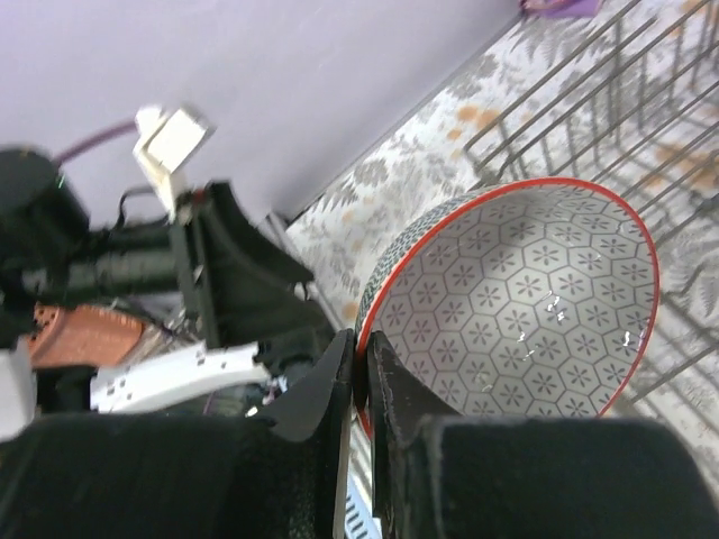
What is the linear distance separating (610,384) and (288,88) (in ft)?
2.020

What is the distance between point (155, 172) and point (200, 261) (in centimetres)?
7.0

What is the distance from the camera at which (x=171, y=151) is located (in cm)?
30.0

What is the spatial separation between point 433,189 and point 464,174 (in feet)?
0.165

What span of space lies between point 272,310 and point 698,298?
44.0 cm

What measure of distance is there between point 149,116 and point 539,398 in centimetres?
30.8

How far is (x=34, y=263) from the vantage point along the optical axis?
0.281 metres

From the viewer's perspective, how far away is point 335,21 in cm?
61.6

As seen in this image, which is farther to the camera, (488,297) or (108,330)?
(108,330)

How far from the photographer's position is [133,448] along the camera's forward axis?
3.3 centimetres

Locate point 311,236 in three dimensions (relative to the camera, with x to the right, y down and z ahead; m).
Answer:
(-0.087, -0.065, 0.745)

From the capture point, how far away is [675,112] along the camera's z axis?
1.748 ft

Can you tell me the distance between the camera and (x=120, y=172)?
629 millimetres

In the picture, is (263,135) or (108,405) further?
(263,135)

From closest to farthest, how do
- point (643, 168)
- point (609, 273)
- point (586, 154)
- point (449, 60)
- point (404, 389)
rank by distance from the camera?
point (404, 389)
point (609, 273)
point (643, 168)
point (586, 154)
point (449, 60)

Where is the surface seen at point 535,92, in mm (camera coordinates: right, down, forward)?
(251, -267, 638)

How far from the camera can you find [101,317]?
77.0 cm

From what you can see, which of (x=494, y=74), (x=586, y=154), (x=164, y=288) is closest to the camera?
(x=164, y=288)

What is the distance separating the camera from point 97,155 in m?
0.598

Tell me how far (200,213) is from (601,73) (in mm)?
588

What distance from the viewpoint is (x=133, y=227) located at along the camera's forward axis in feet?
1.025

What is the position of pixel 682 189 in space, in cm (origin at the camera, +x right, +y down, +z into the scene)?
(36.6, -9.8, 49.8)

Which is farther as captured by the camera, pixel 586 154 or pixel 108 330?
pixel 108 330
